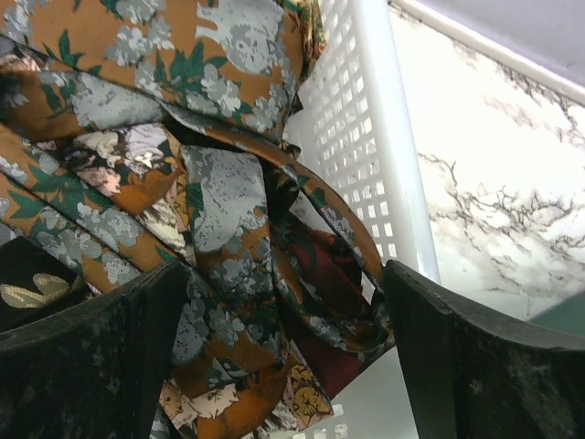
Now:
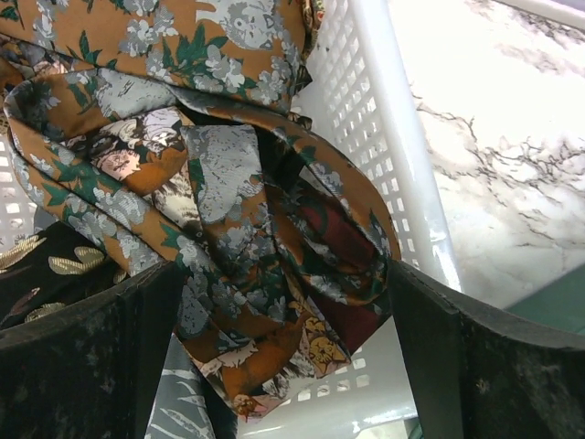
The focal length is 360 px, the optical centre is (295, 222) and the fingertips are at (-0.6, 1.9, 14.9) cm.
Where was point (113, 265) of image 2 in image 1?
[81, 297]
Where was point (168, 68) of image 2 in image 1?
[159, 82]
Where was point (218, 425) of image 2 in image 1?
out of view
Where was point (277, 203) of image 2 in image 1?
[272, 237]
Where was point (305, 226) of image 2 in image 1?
[297, 264]
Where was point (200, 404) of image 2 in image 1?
out of view
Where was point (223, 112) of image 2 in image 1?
[224, 136]
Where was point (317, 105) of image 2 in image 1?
[306, 134]
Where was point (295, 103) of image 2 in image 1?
[284, 130]
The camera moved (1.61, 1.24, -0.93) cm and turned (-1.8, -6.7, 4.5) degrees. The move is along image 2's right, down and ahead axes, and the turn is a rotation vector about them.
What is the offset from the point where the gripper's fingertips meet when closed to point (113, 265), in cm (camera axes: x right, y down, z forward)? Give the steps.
In image 1: (81, 297)
Lens distortion: small
With the camera's turn undone = (81, 297) rotated by (1.8, 6.7, -4.5) degrees = (141, 295)
Disparity in y = 295 - 265 = 30 px
Pixels from centre = 295 - 222 = 73 px
Depth = (focal length * move down - pixels from centre * move ahead) / disparity = (360 * 1.24 - 73 * (-0.93)) / 30 = (446.4 - (-67.89)) / 30 = 514.29 / 30 = 17.1 cm
Right of the camera = (x - centre x) * depth / focal length = (113 - 295) * 17.1 / 360 = -8.6 cm
Down from the camera = (y - centre y) * depth / focal length = (265 - 222) * 17.1 / 360 = 2.0 cm
Offset = (right, down, depth) - fingertips = (-8.6, 2.0, 17.1) - (-0.6, 1.9, 14.9) = (-8.0, 0.1, 2.2) cm
Between the fingers? no
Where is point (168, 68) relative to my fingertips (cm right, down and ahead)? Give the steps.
In image 1: (159, 82)
Lens distortion: small
With the camera's turn undone = (159, 82) rotated by (1.8, 6.7, -4.5) degrees = (193, 84)
Disparity in x = 193 - 168 = 25 px
Pixels from centre = 193 - 295 = -102 px
Depth = (focal length * move right - pixels from centre * move ahead) / disparity = (360 * 1.61 - (-102) * (-0.93)) / 25 = (579.6 - 94.86) / 25 = 484.74 / 25 = 19.4 cm
Right of the camera = (x - centre x) * depth / focal length = (168 - 295) * 19.4 / 360 = -6.8 cm
Down from the camera = (y - centre y) * depth / focal length = (68 - 222) * 19.4 / 360 = -8.3 cm
Offset = (right, down, depth) - fingertips = (-6.8, -8.3, 19.4) - (-0.6, 1.9, 14.9) = (-6.2, -10.2, 4.5) cm
Between the fingers? no
